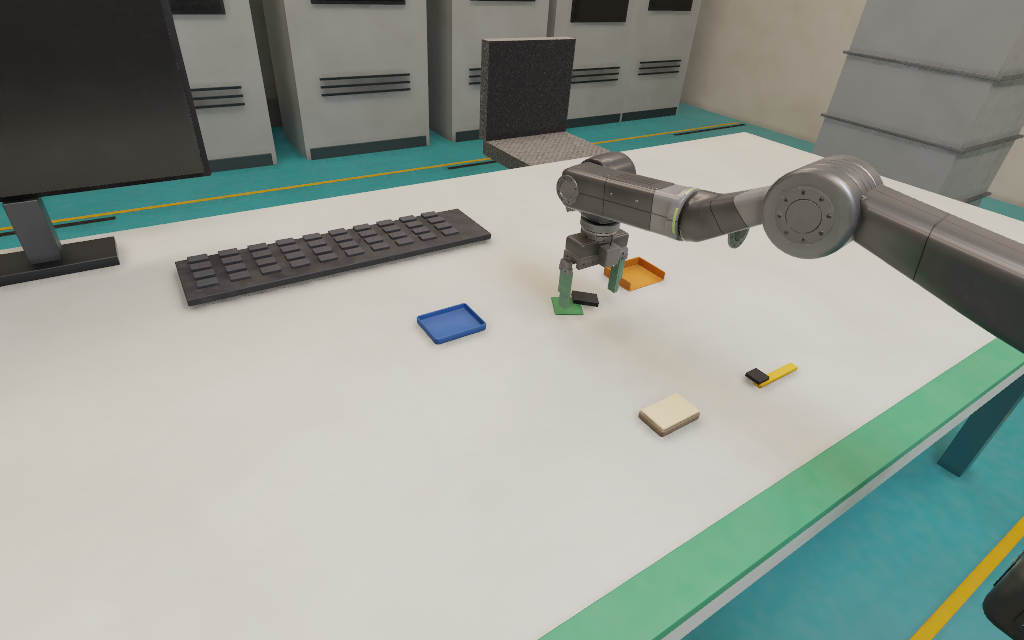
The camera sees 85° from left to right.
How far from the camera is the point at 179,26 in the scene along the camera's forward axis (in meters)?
3.182

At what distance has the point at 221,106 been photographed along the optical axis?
3471 millimetres

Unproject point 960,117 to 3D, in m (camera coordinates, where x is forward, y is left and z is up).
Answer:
(2.287, -1.835, 0.829)

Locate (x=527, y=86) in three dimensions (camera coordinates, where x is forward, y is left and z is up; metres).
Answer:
(2.740, -0.076, 1.144)

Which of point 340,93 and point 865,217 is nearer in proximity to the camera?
point 865,217

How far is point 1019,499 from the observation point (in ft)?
5.743

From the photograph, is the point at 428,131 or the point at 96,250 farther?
the point at 428,131

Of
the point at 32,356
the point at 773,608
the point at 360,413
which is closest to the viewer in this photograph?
the point at 360,413

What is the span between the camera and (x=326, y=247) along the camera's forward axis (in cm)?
115.0

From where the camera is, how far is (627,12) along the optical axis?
15.711 feet

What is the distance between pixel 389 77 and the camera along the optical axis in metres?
3.966

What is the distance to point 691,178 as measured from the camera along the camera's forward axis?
172.7 cm

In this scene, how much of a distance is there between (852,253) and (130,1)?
5.097 feet

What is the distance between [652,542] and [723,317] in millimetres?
549

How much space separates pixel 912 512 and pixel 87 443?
2044mm

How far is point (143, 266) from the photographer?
109.6 cm

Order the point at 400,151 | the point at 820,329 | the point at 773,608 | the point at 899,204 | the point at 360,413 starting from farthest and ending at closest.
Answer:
the point at 400,151 > the point at 773,608 > the point at 820,329 > the point at 360,413 > the point at 899,204

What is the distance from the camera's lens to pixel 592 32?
4.697 m

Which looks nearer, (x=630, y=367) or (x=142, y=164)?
(x=630, y=367)

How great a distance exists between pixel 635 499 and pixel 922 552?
54.79 inches

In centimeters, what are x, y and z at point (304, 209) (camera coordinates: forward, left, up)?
(136.5, 50.7, 27.0)

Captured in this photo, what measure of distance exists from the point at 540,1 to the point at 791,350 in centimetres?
416.5

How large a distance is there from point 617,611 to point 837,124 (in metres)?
2.856
